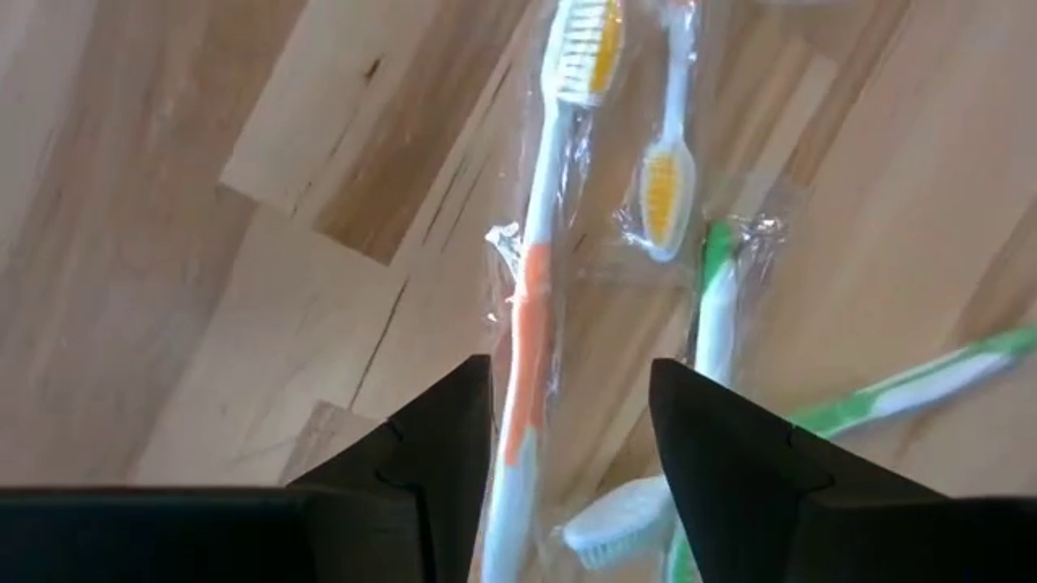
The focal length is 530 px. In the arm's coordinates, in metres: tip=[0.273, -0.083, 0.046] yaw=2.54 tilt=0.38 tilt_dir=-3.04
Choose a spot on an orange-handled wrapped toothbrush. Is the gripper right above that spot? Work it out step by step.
Orange-handled wrapped toothbrush: pixel (527, 326)
Where the gripper would land: (523, 352)
Gap right in the picture ≈ 0.001 m
Gap up in the picture ≈ 0.007 m
Picture right, in the arm's axes = (cos(yaw), sin(yaw)) = (cos(2.54), sin(2.54)) = (-0.824, 0.566)
Picture up, in the arm's axes = (-sin(yaw), cos(yaw)) = (-0.566, -0.824)
Move = gap right * picture right + gap up * picture up = 0.001 * (-0.824, 0.566) + 0.007 * (-0.566, -0.824) = (-0.005, -0.005) m
Goal = tip + move = (0.273, -0.083) + (-0.005, -0.005) = (0.268, -0.088) m
Length of the move = sqrt((-0.005)^2 + (-0.005)^2) = 0.007 m
Lined up (within 0.02 m)? 0.007 < 0.02, so yes
